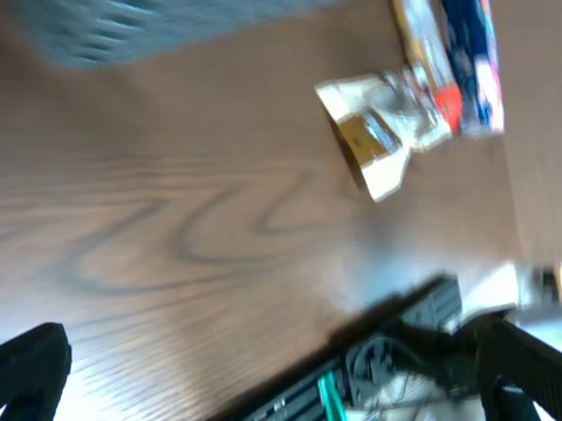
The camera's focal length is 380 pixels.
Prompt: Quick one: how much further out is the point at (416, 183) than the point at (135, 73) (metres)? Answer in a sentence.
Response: Compared with the point at (135, 73), the point at (416, 183) is farther from the lens by 0.296 m.

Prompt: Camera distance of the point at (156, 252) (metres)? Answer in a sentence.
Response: The point at (156, 252) lies at roughly 0.312 m from the camera.

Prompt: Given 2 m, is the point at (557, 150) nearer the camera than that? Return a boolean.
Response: True

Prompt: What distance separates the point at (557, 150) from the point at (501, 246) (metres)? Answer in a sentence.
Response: The point at (557, 150) and the point at (501, 246) sit about 0.219 m from each other.

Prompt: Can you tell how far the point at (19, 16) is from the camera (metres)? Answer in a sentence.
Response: The depth at the point at (19, 16) is 0.251 m.

